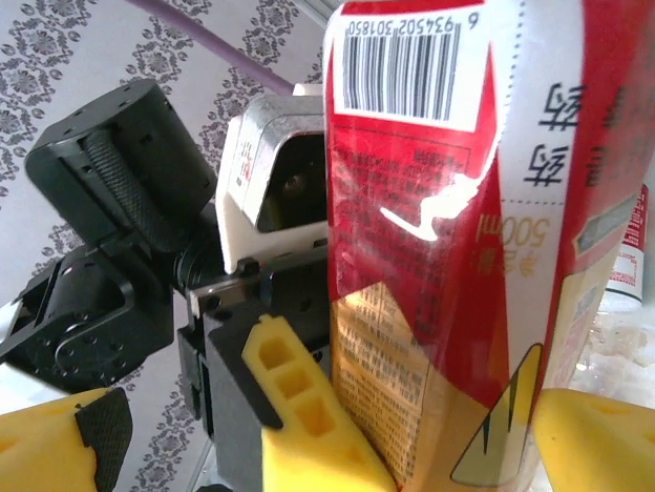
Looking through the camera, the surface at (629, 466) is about 0.065 m away.
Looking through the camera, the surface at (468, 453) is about 0.095 m away.
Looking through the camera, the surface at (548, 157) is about 0.067 m away.
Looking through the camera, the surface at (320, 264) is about 0.169 m away.
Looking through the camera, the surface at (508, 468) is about 0.100 m away.
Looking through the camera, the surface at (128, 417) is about 0.095 m away.
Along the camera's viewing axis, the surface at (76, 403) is 0.082 m out.
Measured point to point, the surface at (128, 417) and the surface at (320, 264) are 0.092 m apart.
